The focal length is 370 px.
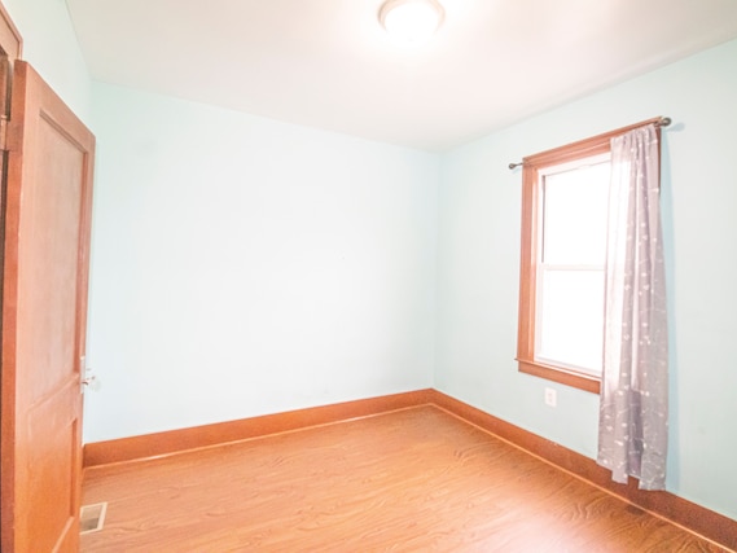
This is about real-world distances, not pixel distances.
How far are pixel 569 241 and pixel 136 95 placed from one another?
10.5ft

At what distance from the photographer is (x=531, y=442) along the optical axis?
276 cm

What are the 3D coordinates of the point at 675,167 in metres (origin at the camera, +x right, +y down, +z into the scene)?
(1.70, -0.60, 1.99)

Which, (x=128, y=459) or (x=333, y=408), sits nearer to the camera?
(x=128, y=459)

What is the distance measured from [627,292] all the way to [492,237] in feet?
4.10

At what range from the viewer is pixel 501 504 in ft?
7.03

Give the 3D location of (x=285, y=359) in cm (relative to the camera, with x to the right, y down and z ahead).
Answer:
(-68, 69, 314)

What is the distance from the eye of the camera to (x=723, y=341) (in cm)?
181

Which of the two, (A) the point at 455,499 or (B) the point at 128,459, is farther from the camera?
(B) the point at 128,459

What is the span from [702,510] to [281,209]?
3.25 meters

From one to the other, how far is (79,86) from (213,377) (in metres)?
2.02

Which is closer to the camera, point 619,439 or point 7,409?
point 7,409

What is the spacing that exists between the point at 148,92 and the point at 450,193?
8.49 ft

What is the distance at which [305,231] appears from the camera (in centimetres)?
320

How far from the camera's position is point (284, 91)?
2.56 metres

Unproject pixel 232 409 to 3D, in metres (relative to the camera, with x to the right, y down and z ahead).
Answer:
(-1.05, 1.04, 2.95)

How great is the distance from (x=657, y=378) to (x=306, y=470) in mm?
2197

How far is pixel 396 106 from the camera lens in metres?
2.74

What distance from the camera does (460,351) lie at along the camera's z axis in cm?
351

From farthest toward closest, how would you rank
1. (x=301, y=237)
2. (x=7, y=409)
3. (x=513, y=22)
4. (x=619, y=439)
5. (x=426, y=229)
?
1. (x=426, y=229)
2. (x=301, y=237)
3. (x=619, y=439)
4. (x=513, y=22)
5. (x=7, y=409)

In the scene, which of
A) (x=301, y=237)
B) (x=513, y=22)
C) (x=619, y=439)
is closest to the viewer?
(x=513, y=22)

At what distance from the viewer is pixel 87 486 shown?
2341 millimetres

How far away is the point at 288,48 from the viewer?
205 cm
